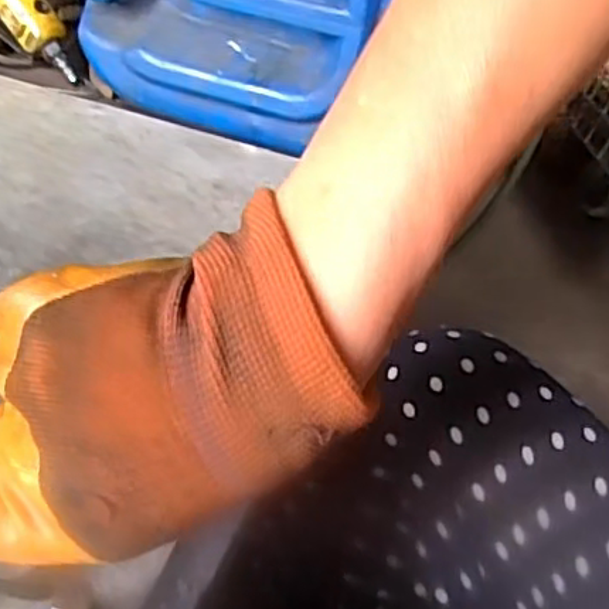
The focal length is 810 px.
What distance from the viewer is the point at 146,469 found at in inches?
9.24

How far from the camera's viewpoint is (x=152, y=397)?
0.231 meters

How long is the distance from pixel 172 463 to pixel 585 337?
1.123 metres

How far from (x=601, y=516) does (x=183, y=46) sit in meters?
0.442

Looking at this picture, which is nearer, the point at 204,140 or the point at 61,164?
the point at 61,164

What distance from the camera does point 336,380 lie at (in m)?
0.230

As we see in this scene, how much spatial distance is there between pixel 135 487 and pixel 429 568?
11.33 inches

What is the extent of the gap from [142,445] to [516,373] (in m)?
0.290

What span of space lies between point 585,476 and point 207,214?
278mm

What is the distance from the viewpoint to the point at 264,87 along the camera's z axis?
614 millimetres

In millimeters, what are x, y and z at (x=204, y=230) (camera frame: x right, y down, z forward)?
(-66, -48, 524)

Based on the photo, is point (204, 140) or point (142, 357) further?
point (204, 140)

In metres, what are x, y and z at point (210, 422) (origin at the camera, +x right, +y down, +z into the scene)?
(-0.028, 0.034, 0.232)

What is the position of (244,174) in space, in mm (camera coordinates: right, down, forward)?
(-45, -93, 586)

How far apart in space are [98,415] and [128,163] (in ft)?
1.231

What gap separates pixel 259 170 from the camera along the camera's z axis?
592 mm

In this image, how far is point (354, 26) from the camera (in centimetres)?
56.2

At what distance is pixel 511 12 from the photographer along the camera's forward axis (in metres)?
0.239

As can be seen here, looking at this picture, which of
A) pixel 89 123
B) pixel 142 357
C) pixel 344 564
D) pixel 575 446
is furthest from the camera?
pixel 89 123

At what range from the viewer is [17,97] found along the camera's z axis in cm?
62.6

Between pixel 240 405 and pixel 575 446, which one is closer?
pixel 240 405

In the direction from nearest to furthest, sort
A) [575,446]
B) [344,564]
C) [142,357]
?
[142,357] → [575,446] → [344,564]

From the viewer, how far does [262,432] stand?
23.2 cm
